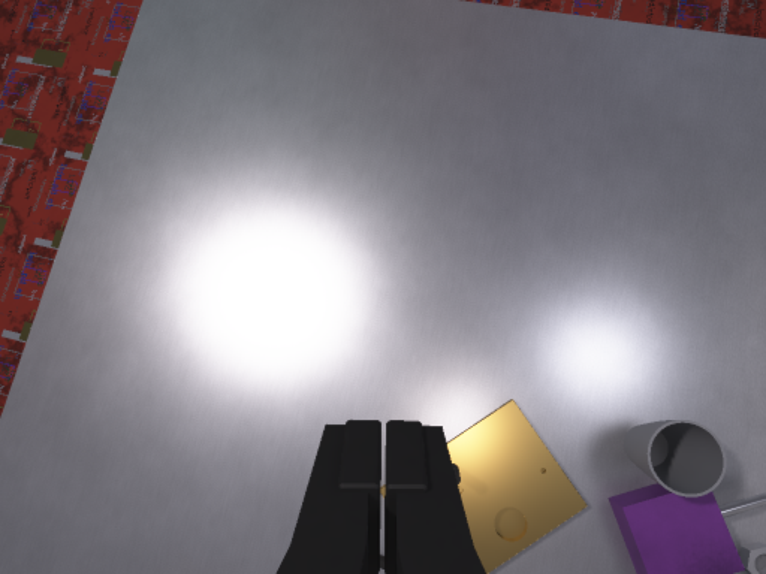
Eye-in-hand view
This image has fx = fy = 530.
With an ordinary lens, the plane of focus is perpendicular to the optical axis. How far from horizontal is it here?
13 deg.
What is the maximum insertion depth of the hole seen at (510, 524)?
11 mm.
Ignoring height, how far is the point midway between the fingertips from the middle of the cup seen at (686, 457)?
191 mm.
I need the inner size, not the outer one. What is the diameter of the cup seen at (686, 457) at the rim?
50 mm.
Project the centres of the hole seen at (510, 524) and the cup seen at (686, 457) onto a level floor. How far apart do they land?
137 mm.
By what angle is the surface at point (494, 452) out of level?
0 deg.
